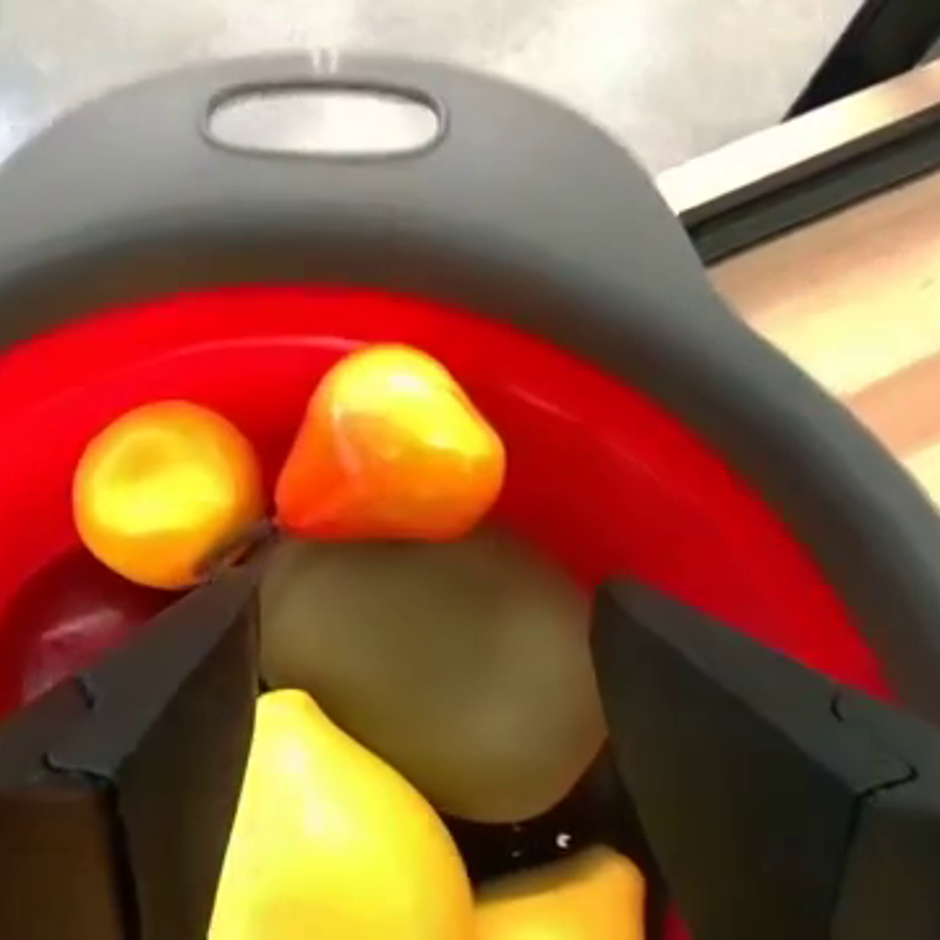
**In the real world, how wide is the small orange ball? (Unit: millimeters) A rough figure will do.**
31

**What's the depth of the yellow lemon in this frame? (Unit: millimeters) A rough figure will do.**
118

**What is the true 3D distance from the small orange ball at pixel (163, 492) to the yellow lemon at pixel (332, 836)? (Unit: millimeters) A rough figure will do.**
57

